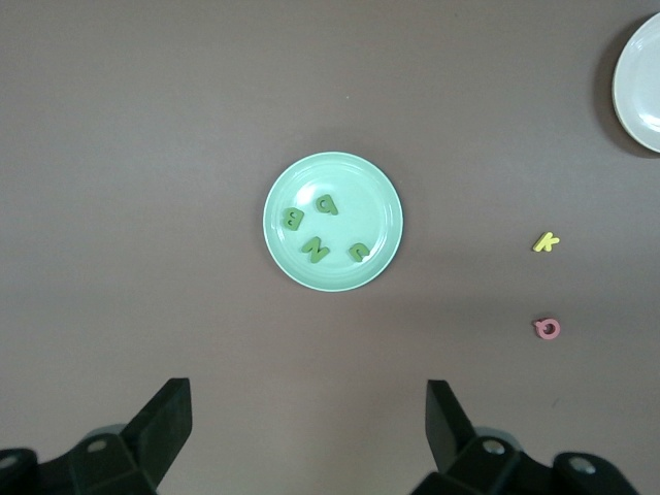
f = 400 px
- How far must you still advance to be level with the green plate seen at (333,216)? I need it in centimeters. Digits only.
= 43.5
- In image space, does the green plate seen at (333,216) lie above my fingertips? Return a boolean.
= True
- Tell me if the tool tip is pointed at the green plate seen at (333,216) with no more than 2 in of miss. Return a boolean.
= False
